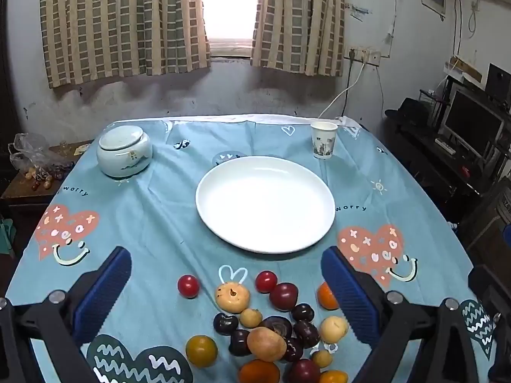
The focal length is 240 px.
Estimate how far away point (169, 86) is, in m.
1.11
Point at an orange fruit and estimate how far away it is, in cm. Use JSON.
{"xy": [258, 377], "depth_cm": 18.2}
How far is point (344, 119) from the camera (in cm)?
73.9
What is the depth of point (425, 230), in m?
0.36
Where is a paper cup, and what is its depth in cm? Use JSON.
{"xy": [324, 130], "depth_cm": 52.7}
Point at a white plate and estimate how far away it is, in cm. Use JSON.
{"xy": [262, 204], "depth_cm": 44.0}
